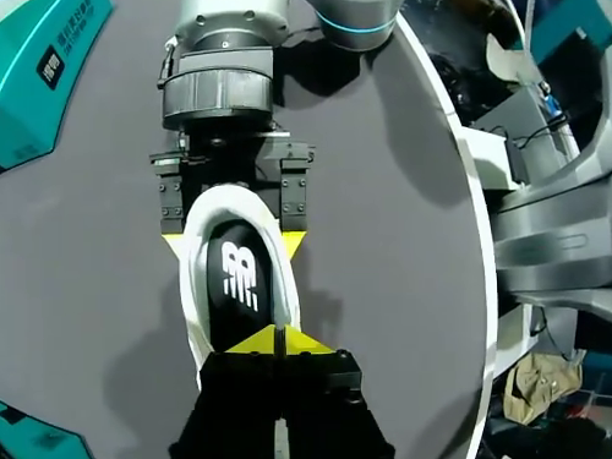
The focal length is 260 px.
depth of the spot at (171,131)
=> I'd estimate 26.0 cm.
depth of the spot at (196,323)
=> I'd estimate 16.0 cm.
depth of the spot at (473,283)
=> I'd estimate 32.2 cm.
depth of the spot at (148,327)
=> I'd estimate 22.0 cm.
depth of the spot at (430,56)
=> I'd estimate 144.7 cm.
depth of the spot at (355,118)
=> I'd estimate 31.9 cm.
